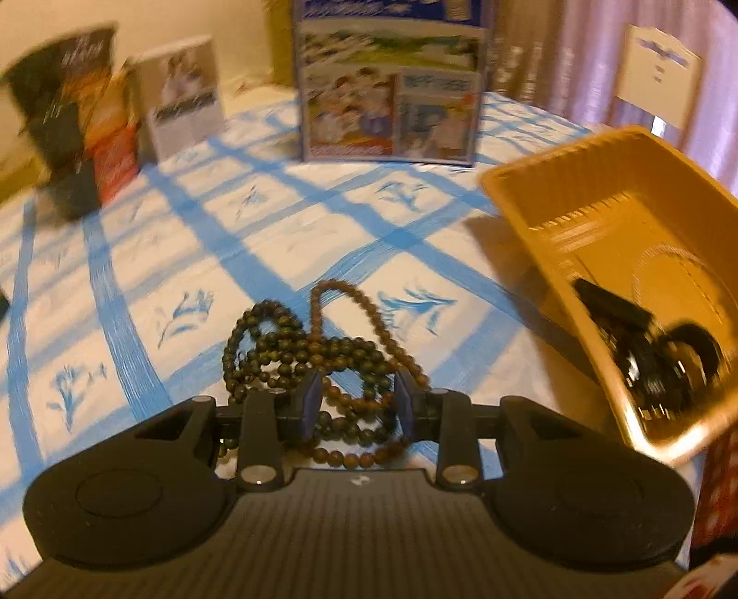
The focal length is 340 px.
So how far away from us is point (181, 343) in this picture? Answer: 213 mm
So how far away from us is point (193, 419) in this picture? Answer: 77 mm
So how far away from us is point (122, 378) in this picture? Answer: 190 mm
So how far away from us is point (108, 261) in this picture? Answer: 279 mm
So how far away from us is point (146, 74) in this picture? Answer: 359 mm
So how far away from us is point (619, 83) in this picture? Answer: 924 mm
